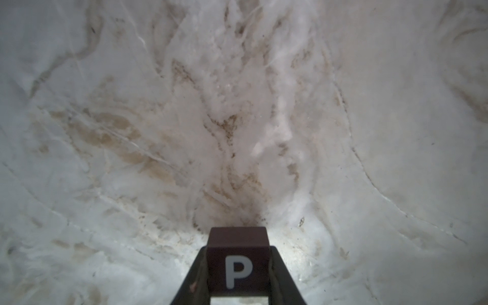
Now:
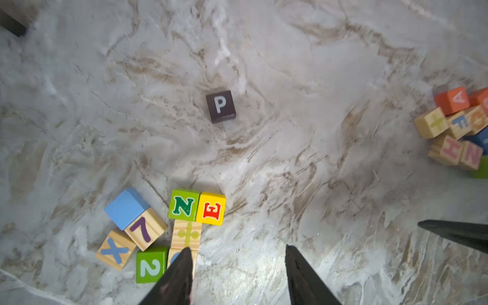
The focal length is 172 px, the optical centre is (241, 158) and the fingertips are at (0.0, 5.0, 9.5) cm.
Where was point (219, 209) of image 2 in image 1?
out of view
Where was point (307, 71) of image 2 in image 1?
[443, 204]
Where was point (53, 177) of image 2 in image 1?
out of view
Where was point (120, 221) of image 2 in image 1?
out of view
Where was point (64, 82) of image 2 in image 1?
out of view
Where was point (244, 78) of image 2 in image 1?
[306, 194]
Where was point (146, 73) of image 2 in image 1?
[109, 147]
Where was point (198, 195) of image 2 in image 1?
out of view
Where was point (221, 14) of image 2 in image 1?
[296, 35]
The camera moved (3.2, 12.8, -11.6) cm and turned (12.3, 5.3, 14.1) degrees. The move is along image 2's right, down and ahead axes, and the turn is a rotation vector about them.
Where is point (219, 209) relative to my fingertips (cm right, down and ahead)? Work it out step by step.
Match in image 1: out of view, so can't triangulate
Estimated depth ≈ 18.7 cm
Right of the camera ≈ -2.4 cm
Down from the camera ≈ 5.2 cm
Offset = (right, down, depth) - fingertips = (-2.4, 5.2, 18.7) - (0.0, 5.0, 9.5) = (-2.4, 0.2, 9.2) cm
Between the fingers? no
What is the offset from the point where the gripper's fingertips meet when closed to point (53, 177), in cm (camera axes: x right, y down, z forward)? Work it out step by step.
Match in image 1: out of view, so can't triangulate
Estimated depth ≈ 18.7 cm
Right of the camera ≈ -20.5 cm
Down from the camera ≈ 1.9 cm
Offset = (right, down, depth) - fingertips = (-20.5, 1.9, 18.7) - (0.0, 5.0, 9.5) = (-20.5, -3.1, 9.2) cm
Between the fingers? no
